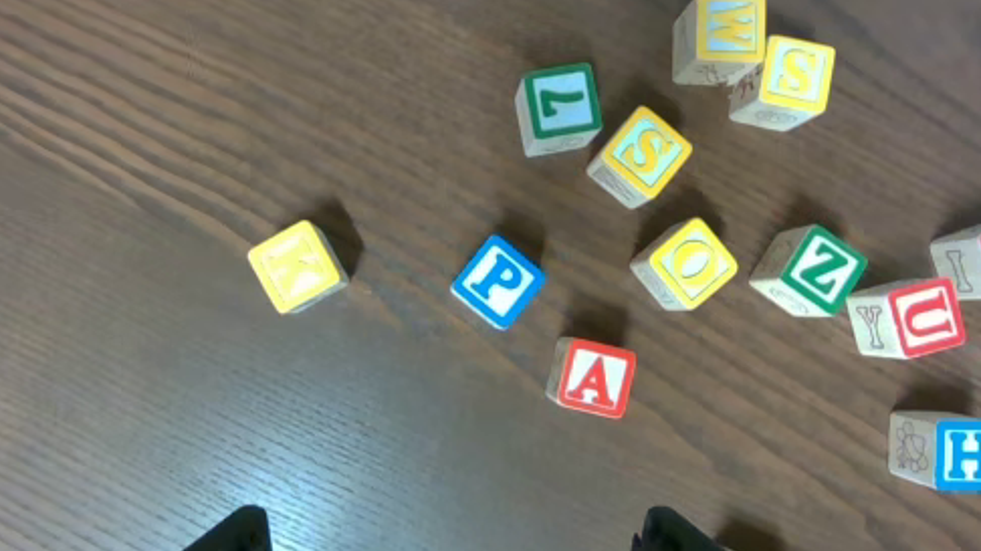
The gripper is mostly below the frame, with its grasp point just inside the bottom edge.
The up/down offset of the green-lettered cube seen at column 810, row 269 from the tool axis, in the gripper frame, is 3 cm down.
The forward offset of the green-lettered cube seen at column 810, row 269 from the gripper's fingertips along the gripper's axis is 19 cm.
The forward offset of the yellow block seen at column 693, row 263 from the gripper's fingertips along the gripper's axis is 19 cm.
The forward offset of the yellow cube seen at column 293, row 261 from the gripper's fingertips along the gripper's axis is 19 cm.
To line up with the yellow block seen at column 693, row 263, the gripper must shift right.
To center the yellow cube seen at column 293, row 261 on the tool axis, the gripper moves 6 cm left and 3 cm down.
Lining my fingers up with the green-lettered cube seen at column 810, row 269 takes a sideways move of 16 cm right.
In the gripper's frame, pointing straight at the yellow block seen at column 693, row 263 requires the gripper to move down.
